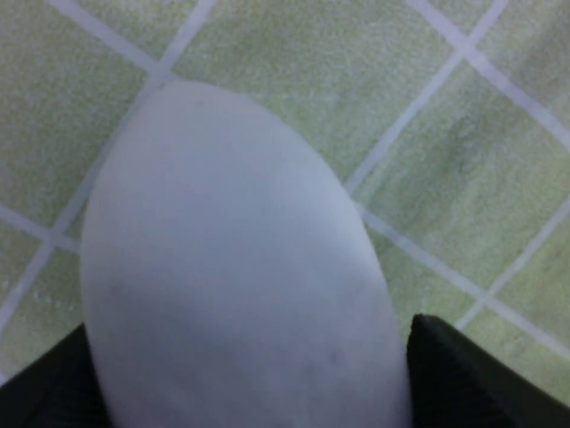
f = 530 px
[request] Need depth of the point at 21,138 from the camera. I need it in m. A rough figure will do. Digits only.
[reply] 0.10
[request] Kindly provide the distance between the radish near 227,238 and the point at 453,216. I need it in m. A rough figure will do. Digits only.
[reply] 0.07
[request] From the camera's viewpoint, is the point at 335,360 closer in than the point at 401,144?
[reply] Yes
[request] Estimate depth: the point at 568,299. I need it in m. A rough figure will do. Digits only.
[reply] 0.14
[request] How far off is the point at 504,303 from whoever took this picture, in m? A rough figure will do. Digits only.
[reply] 0.14
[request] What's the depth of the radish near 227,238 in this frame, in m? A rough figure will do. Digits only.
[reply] 0.08
